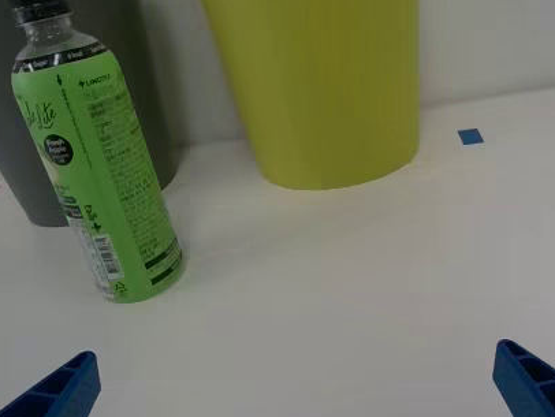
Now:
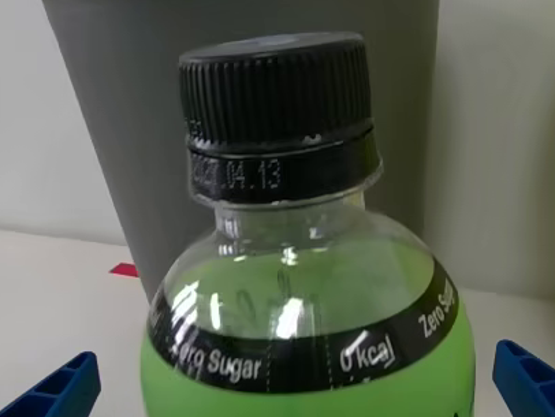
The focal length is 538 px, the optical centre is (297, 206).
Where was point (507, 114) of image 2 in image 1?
[202, 31]
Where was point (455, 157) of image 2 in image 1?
[181, 64]
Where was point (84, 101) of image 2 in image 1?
out of view
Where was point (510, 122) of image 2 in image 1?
[205, 36]
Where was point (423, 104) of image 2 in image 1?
[136, 24]
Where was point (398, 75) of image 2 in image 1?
[114, 8]
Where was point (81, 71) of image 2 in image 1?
out of view
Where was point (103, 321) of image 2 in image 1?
out of view
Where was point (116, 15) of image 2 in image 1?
out of view
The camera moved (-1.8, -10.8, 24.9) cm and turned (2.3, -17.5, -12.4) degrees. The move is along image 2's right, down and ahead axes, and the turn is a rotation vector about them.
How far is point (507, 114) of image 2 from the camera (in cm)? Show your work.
Match in image 1: (202, 31)
Lens distortion: small
With the camera's turn undone = (202, 31) rotated by (-2.3, 17.5, 12.4) degrees = (404, 56)
Parallax in x = 404 − 507 = -103 px
Pixels from centre = 404 − 297 = 107 px
Depth = (focal length × move right − pixels from centre × move ahead) ÷ parallax = (538 × (-1.8) − 107 × 24.9) ÷ (-103) = (-968.4 − 2664.3) ÷ (-103) = -3632.7 ÷ (-103) = 35.3 cm
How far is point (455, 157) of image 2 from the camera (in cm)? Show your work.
Match in image 1: (181, 64)
Lens distortion: small
With the camera's turn undone = (181, 64) rotated by (-2.3, 17.5, 12.4) degrees = (376, 85)
Parallax in x = 376 − 455 = -79 px
Pixels from centre = 376 − 297 = 79 px
Depth = (focal length × move right − pixels from centre × move ahead) ÷ parallax = (538 × (-1.8) − 79 × 24.9) ÷ (-79) = (-968.4 − 1967.1) ÷ (-79) = -2935.5 ÷ (-79) = 37.2 cm
